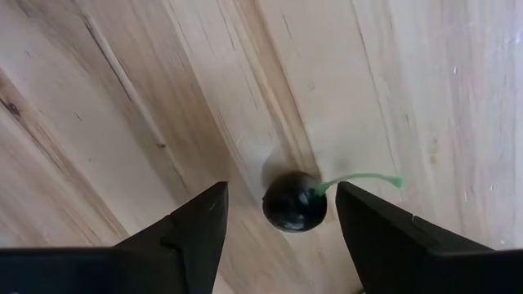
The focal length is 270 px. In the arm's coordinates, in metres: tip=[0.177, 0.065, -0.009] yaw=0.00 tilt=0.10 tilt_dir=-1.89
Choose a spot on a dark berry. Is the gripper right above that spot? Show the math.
Dark berry: at (295, 201)
Where the gripper would land: (287, 195)
Error right in the image ~ 0.003 m
Error up in the image ~ 0.002 m
Image right, in the arm's axes = (cos(yaw), sin(yaw)) = (cos(0.00), sin(0.00)) = (1.000, 0.000)
Image up, in the arm's axes = (-sin(yaw), cos(yaw)) = (0.000, 1.000)
Move = error right * image right + error up * image up = 0.003 * (1.000, 0.000) + 0.002 * (0.000, 1.000) = (0.003, 0.002) m
Goal = tip + move = (0.177, 0.065) + (0.003, 0.002) = (0.180, 0.067) m
Length of the move = sqrt(0.003**2 + 0.002**2) = 0.004 m
Lined up (within 0.02 m)? 0.004 < 0.02, so yes
